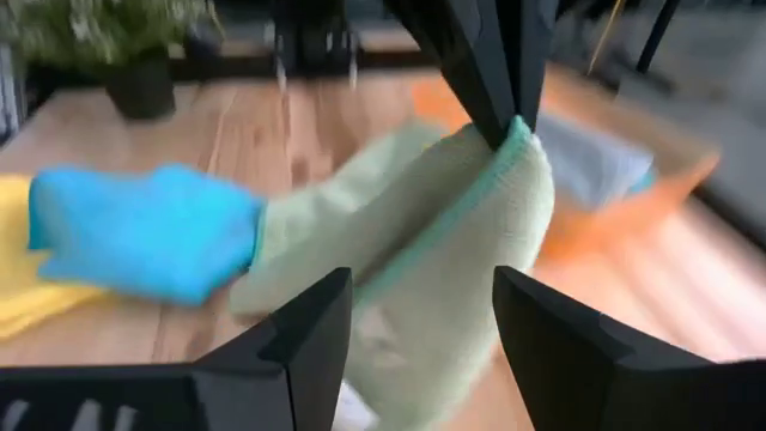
What's the lateral misalignment of the folded grey towel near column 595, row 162 relative to the jaws? Reply in plain English. Seen from the wrist camera, the folded grey towel is offset from the fingertips by 181 mm right.
what's the forward distance to the folded grey towel from the fingertips along the tool axis
Reply in plain English. Projected onto the approach axis, the distance from the fingertips to the folded grey towel comes to 260 mm.
